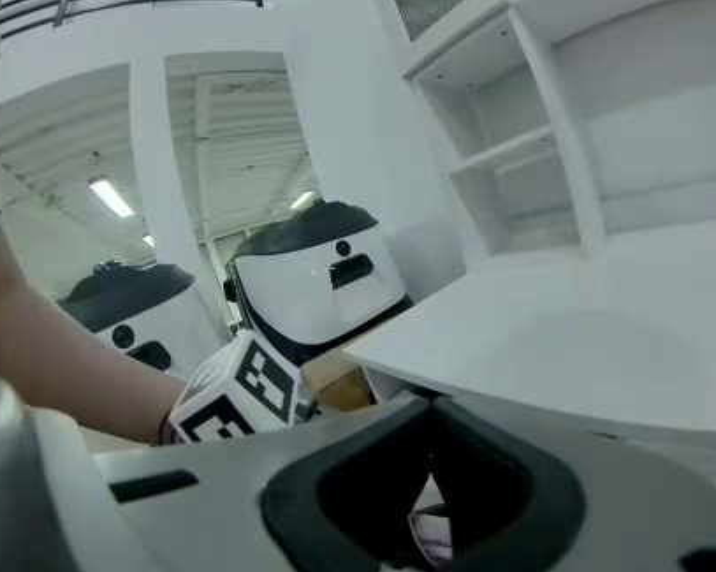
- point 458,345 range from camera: 30cm
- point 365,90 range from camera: 100cm
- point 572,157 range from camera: 32cm
